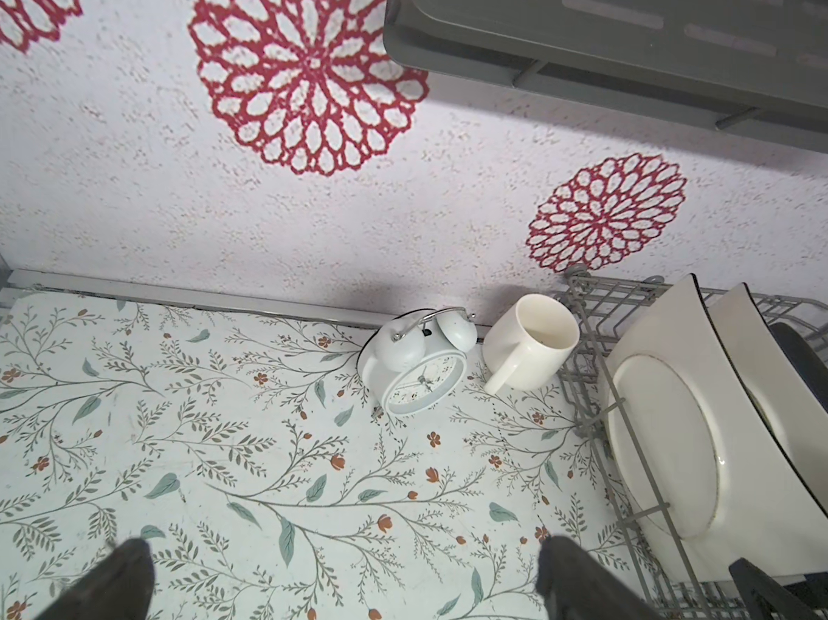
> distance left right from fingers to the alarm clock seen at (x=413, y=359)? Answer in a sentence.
Lining my fingers up with the alarm clock seen at (x=413, y=359) takes a sideways move of 4.8 cm right.
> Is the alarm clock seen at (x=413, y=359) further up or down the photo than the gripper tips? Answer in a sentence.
The alarm clock seen at (x=413, y=359) is further up in the photo.
